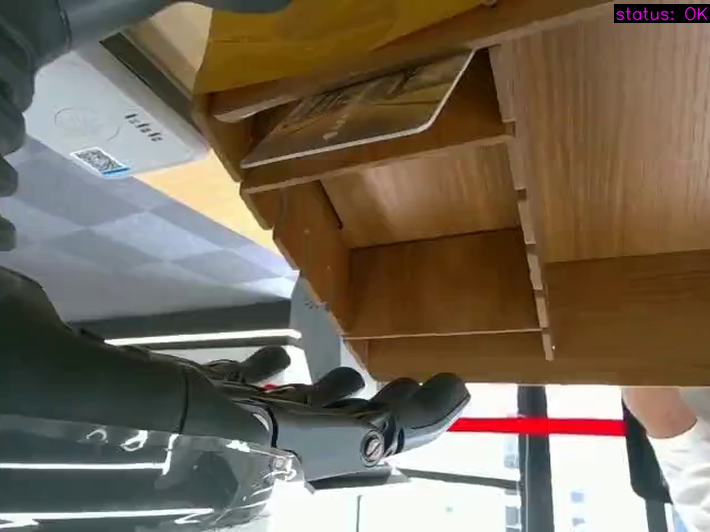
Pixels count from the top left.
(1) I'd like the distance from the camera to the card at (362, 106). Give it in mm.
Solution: 126
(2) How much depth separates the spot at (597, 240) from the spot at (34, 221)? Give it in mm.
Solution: 2152
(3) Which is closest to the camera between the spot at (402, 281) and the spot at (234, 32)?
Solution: spot at (234, 32)
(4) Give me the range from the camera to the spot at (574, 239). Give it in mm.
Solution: 234
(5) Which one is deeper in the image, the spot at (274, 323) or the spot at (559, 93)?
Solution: spot at (274, 323)
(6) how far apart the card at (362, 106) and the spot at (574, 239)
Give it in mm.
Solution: 152
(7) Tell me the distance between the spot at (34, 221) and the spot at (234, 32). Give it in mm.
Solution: 2744
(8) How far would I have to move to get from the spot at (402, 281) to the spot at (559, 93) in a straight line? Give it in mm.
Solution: 112
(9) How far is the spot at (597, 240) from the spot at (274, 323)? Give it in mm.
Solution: 3448
